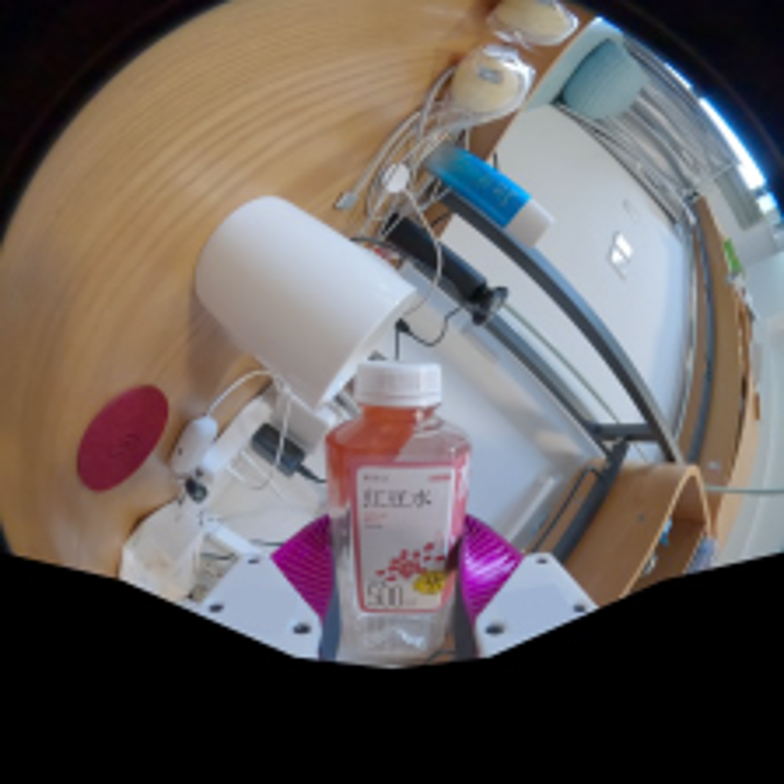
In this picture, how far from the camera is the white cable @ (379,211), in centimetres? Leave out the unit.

24.8

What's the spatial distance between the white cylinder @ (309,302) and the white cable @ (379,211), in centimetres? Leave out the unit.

19.6

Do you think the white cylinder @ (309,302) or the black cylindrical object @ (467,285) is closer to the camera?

white cylinder

